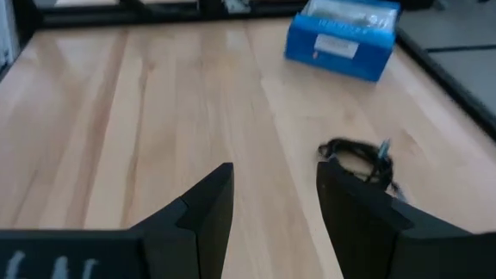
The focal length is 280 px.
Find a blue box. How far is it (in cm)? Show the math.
Pixel: (341, 39)
Opposite edges: (293, 19), (394, 44)
Size in the image = √((394 - 293)² + (44 - 19)²) = 104 px
Actual size ≈ 16.2 cm
Distance from the camera = focal length · actual size / size in the image = 280 · 16.2 / 104 = 43.6 cm
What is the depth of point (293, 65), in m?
0.488
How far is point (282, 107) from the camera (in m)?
0.415
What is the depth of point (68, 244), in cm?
3.5
